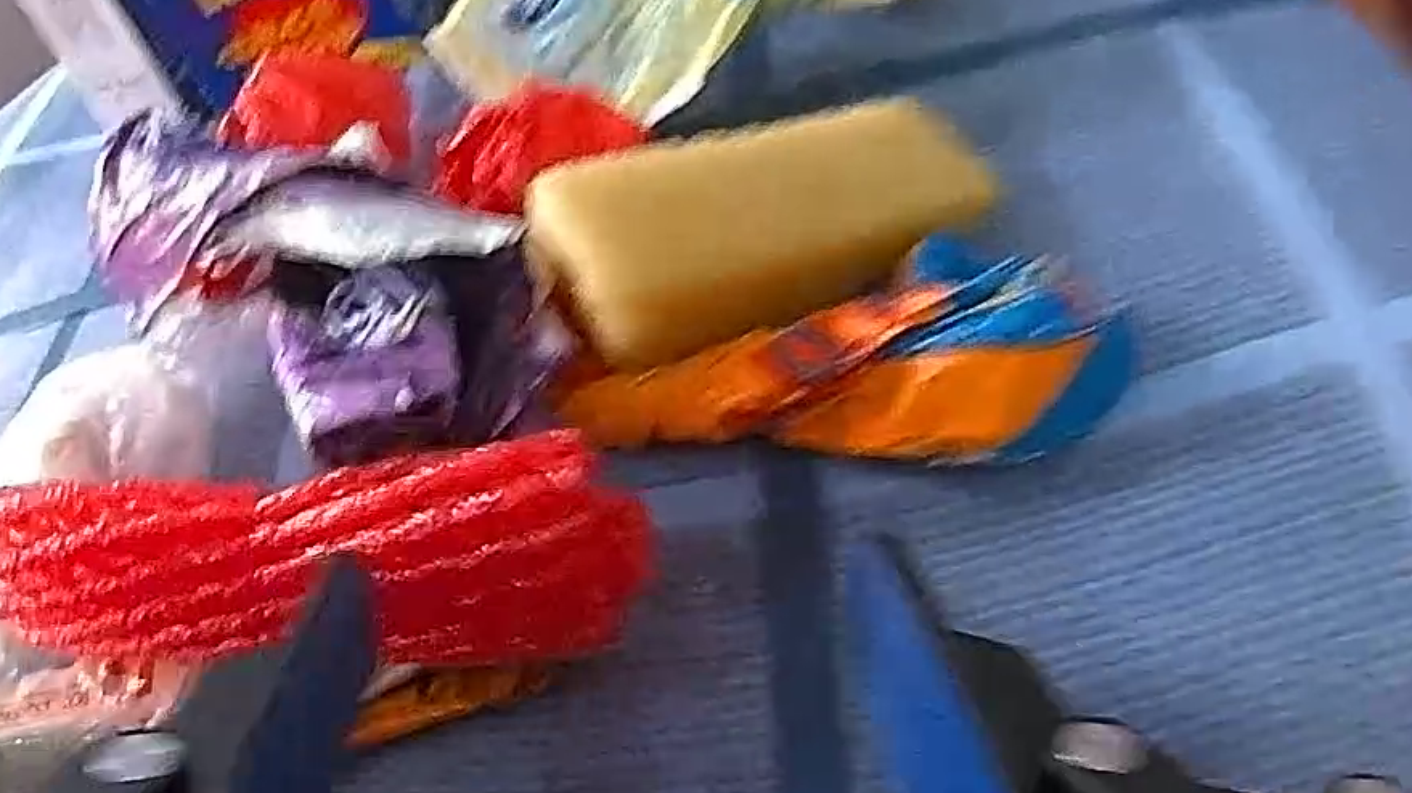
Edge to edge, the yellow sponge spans 3 centimetres.
